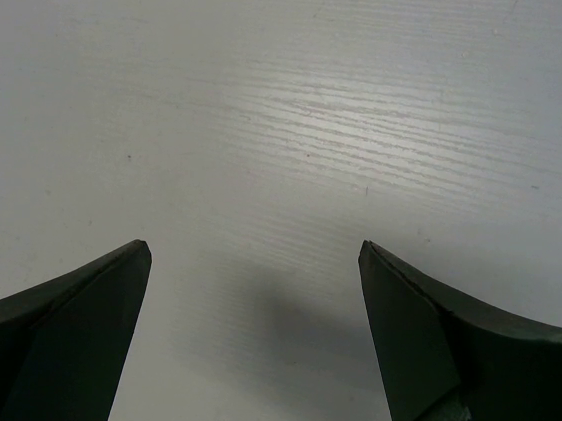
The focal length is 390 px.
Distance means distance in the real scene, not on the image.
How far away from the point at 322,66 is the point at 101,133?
0.491 feet

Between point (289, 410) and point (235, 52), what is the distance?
213 millimetres

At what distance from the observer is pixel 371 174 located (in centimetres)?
21.3

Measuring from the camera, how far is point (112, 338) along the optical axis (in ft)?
0.378

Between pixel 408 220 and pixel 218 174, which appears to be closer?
pixel 408 220

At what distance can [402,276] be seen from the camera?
108 millimetres

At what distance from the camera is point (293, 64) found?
0.222m

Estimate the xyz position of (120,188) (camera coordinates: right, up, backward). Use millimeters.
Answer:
(-105, 14, -253)

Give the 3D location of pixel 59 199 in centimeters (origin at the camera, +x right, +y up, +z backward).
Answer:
(-15.3, 0.8, -26.5)

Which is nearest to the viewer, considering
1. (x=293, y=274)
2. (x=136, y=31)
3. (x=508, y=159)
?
(x=508, y=159)

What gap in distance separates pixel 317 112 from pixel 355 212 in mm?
60

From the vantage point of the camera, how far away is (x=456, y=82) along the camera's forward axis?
201 millimetres

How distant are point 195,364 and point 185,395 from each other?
0.022 meters

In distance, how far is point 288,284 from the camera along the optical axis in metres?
0.227

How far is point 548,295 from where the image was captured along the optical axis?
0.637 ft

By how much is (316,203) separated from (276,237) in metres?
0.030

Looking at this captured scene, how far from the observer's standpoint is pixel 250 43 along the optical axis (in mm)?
228

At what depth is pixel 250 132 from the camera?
0.753 ft

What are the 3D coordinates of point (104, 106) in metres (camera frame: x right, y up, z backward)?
(-0.117, 0.069, -0.254)

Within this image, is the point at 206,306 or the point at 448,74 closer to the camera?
the point at 448,74

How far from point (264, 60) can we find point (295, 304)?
142 millimetres

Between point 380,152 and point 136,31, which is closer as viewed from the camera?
point 380,152

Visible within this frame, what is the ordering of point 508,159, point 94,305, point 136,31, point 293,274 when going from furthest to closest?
1. point 136,31
2. point 293,274
3. point 508,159
4. point 94,305
